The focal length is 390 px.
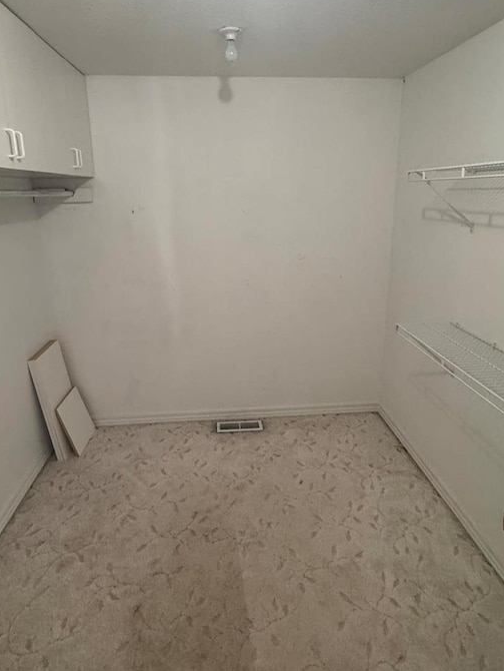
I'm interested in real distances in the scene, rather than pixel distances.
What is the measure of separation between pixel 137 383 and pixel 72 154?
64.5 inches

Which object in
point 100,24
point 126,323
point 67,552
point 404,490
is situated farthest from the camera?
point 126,323

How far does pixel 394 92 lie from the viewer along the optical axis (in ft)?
7.86

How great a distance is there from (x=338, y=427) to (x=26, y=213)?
2585 millimetres

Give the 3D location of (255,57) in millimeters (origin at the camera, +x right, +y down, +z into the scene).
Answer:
(19, -1494, 1959)

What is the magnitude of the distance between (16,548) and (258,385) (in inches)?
68.2

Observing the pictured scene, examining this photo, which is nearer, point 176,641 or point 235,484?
point 176,641

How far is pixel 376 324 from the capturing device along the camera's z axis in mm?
2952

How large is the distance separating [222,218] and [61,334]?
141 centimetres

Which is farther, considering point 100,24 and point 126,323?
point 126,323

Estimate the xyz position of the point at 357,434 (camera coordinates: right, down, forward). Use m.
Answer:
(0.76, 0.71, 2.91)

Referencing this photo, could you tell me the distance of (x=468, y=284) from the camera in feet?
6.30

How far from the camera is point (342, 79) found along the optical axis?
235cm

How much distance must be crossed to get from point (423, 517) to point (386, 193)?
6.58ft

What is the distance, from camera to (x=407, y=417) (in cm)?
271

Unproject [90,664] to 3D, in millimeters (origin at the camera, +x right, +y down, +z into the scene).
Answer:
(-605, 1222, 1573)

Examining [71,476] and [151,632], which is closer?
[151,632]

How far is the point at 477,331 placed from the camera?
1905 mm

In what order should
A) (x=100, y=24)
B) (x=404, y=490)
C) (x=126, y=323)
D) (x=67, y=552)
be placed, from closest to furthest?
(x=100, y=24)
(x=67, y=552)
(x=404, y=490)
(x=126, y=323)

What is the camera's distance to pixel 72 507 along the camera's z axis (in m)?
2.29

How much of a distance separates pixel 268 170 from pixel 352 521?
2164 mm

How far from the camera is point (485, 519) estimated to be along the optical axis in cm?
196

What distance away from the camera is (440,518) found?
2178mm
